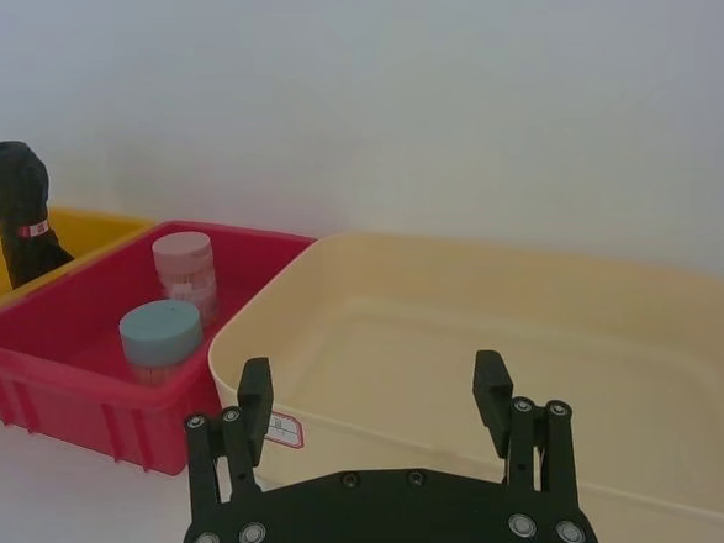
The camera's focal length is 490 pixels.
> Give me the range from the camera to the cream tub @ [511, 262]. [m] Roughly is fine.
0.44
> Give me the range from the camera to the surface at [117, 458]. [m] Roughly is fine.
0.31
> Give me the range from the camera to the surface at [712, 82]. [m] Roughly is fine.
0.33
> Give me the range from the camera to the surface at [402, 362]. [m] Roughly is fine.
0.42
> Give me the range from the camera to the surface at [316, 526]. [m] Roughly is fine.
0.10
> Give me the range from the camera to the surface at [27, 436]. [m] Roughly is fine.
0.33
